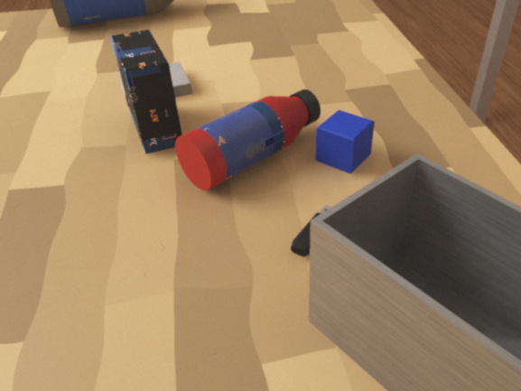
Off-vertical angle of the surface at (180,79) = 89 deg
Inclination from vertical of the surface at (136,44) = 90 deg
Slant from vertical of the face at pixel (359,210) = 0 deg
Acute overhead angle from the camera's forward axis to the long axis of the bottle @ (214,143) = 51 deg
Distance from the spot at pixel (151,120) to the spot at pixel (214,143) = 7.8 cm
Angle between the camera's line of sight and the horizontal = 39 deg
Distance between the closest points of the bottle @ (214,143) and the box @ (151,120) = 3.4 cm
